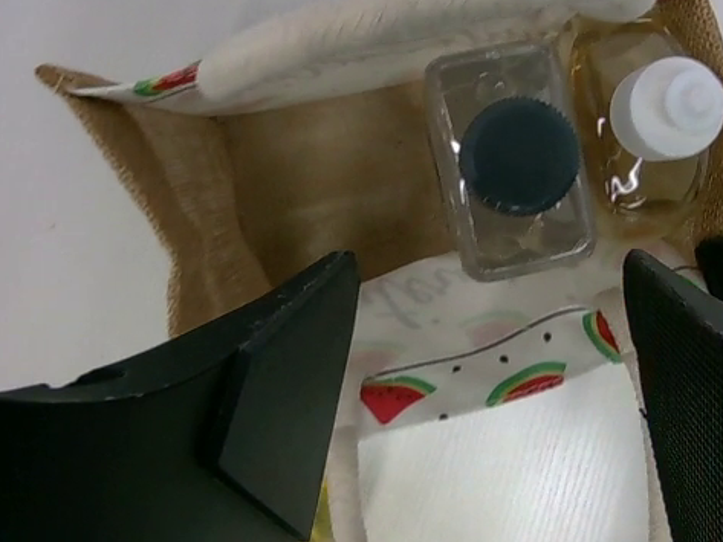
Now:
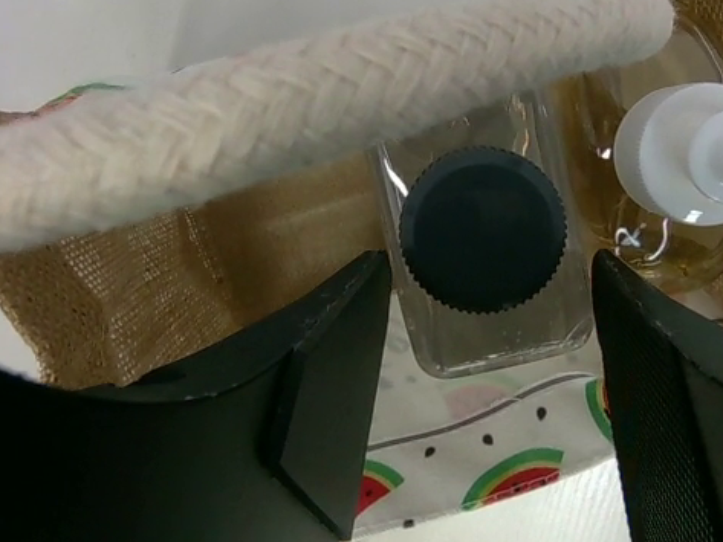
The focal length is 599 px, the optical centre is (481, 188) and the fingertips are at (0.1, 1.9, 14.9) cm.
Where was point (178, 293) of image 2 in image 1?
[234, 253]
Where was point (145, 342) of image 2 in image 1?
[220, 280]
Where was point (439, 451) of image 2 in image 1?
[464, 368]
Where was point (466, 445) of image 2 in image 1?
[486, 363]
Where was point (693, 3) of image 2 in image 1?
[664, 16]
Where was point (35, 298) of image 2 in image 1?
[163, 209]
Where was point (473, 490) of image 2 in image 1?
[494, 393]
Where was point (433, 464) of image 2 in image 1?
[459, 378]
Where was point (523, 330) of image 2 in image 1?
[542, 242]
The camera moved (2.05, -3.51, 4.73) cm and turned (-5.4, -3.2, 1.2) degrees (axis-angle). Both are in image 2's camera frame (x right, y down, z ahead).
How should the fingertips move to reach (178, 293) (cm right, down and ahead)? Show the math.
Same point in image 1: (234, 253)
Lens distortion: small
With the camera's turn undone = (234, 253) rotated by (5.4, 3.2, -1.2) degrees = (274, 200)
Parallax in x = 274 − 178 = 96 px
Pixels from centre = 274 − 481 = -207 px
Depth = (focal length × move right − pixels from centre × move ahead) ÷ parallax = (599 × 2.05 − (-207) × 4.73) ÷ 96 = (1227.95 − (-979.11)) ÷ 96 = 2207.06 ÷ 96 = 23.0 cm
Right of the camera ≈ -11.8 cm
Down from the camera ≈ 4.1 cm
Offset = (right, down, depth) − fingertips = (-11.8, 4.1, 23.0) − (0.1, 1.9, 14.9) = (-11.9, 2.2, 8.1) cm
Between the fingers? no
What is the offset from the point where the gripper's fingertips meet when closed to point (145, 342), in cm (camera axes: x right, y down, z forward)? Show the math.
Same point in image 1: (220, 280)
Lens distortion: small
With the camera's turn undone = (220, 280) rotated by (5.4, 3.2, -1.2) degrees = (263, 226)
Parallax in x = 263 − 145 = 118 px
Pixels from centre = 263 − 481 = -218 px
Depth = (focal length × move right − pixels from centre × move ahead) ÷ parallax = (599 × 2.05 − (-218) × 4.73) ÷ 118 = (1227.95 − (-1031.14)) ÷ 118 = 2259.09 ÷ 118 = 19.1 cm
Right of the camera = (x − centre x) × depth ÷ focal length = (145 − 481) × 19.1 ÷ 599 = -10.7 cm
Down from the camera = (y − centre y) × depth ÷ focal length = (342 − 188) × 19.1 ÷ 599 = 4.9 cm
Offset = (right, down, depth) − fingertips = (-10.7, 4.9, 19.1) − (0.1, 1.9, 14.9) = (-10.8, 3.0, 4.2) cm
Between the fingers? no
